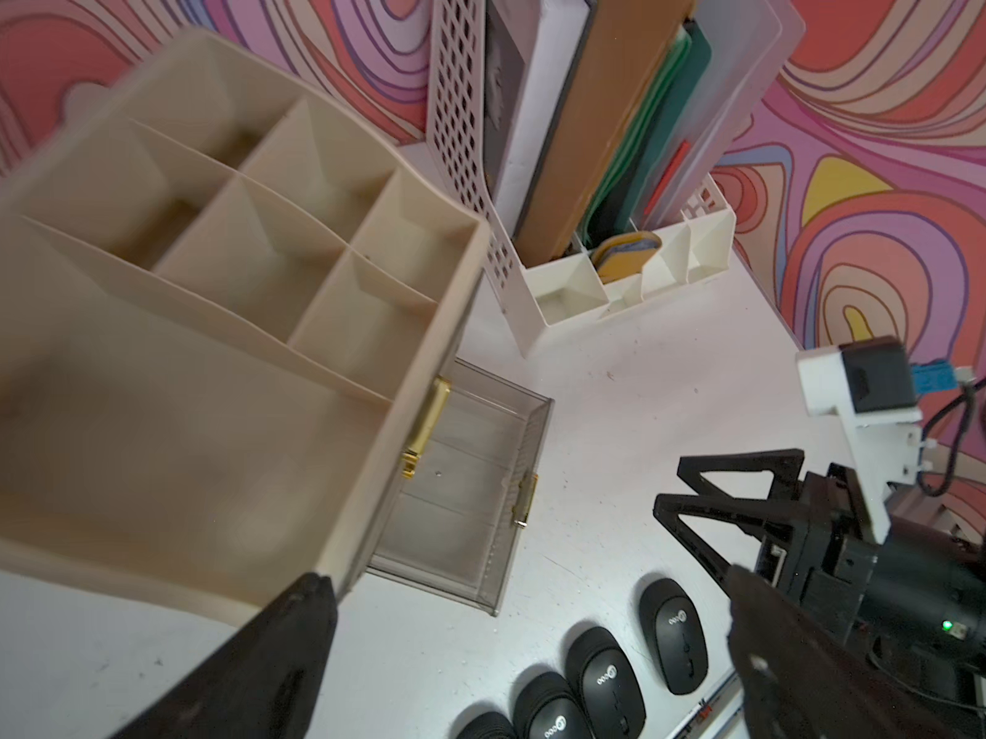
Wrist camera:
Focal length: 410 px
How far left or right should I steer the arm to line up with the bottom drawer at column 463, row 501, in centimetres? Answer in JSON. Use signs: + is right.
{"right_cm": -6.3}
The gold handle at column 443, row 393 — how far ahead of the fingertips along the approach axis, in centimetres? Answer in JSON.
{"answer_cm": 13.3}
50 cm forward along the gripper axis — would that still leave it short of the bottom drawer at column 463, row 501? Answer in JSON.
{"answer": false}
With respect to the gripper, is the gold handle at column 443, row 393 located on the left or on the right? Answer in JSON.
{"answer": "left"}
